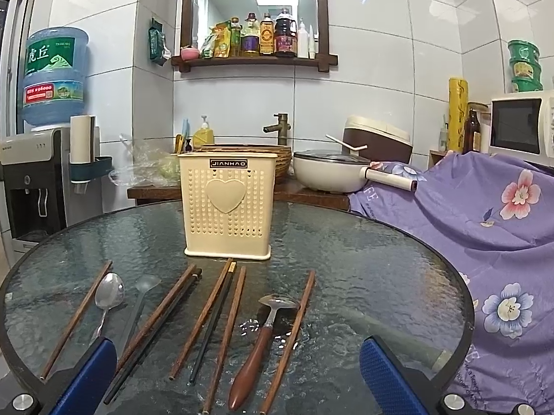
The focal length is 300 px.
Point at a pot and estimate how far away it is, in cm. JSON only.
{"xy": [327, 169], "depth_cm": 92.6}
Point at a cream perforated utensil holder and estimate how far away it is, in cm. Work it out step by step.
Pixel: (227, 205)
Opposite edges: (221, 256), (227, 152)
Size in the image = √((227 − 221)² + (256 − 152)²) = 104 px
True size ≈ 15.7 cm
Depth = focal length × true size ÷ size in the image = 300 × 15.7 ÷ 104 = 45.3 cm
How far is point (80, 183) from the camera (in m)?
0.929
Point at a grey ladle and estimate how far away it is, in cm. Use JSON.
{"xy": [144, 288], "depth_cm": 37.0}
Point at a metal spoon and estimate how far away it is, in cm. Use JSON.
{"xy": [108, 294], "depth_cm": 32.7}
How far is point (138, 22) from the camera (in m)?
0.896
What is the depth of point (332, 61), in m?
1.117
